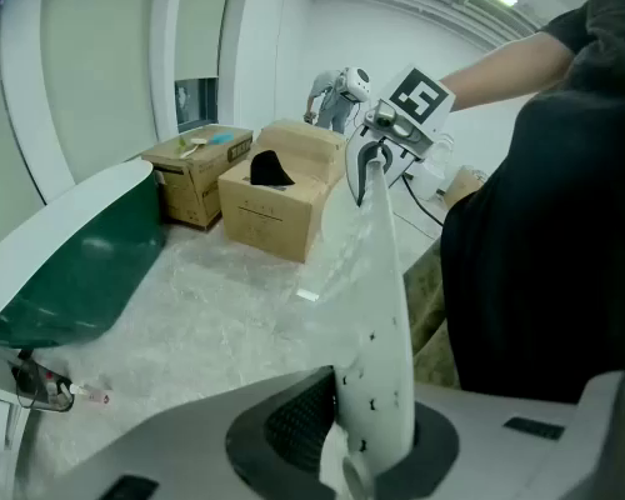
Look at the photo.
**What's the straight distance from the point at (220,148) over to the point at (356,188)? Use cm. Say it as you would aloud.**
One hundred twenty-seven centimetres.

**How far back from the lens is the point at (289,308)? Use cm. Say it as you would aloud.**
One hundred five centimetres.

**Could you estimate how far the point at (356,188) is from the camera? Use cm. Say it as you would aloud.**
Twenty-six centimetres.

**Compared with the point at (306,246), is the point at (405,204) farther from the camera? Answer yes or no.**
Yes.

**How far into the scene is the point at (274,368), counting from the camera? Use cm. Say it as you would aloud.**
Eighty centimetres.

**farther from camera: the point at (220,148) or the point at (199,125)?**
The point at (199,125).

